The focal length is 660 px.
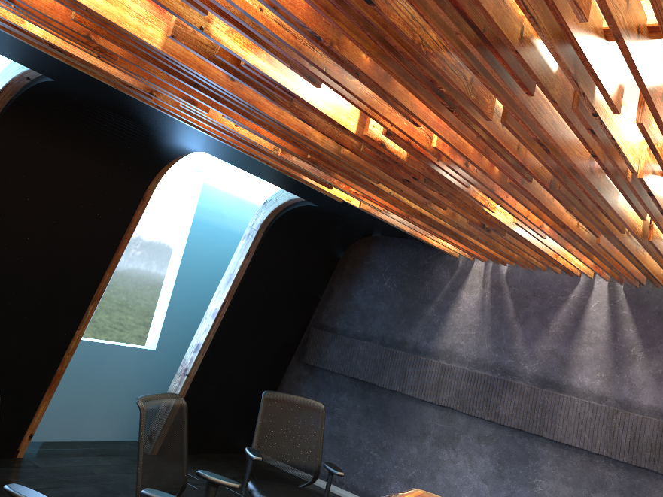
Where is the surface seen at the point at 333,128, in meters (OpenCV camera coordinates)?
(0.01, -0.71, 3.83)

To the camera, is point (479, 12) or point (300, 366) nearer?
point (479, 12)

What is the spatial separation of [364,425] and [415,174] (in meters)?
4.56

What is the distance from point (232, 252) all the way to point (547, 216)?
16.8 ft

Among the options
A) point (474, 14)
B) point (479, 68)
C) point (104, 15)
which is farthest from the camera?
point (104, 15)

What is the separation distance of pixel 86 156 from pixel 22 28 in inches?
94.5

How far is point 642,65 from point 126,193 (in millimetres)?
4754

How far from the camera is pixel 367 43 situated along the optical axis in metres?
2.46

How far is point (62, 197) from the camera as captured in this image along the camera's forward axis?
551 cm

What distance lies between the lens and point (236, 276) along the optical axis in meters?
7.48

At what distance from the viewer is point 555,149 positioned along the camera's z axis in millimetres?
3264

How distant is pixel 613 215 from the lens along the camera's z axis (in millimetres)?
4273

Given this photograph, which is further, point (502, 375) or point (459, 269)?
point (459, 269)

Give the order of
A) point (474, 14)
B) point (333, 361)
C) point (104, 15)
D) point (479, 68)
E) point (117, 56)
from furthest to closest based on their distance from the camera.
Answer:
point (333, 361) → point (117, 56) → point (104, 15) → point (479, 68) → point (474, 14)

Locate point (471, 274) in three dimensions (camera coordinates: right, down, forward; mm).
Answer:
(1598, 289, 7698)

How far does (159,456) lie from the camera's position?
12.9ft

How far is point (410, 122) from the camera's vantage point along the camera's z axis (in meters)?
3.46

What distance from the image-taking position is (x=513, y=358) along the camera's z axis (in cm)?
725

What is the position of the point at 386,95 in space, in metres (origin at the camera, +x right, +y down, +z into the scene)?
(0.25, -0.70, 2.98)

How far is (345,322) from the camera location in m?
8.50

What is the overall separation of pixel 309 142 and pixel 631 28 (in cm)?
234

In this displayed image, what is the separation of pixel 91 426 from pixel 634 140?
254 inches

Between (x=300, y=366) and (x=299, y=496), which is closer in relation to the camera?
(x=299, y=496)
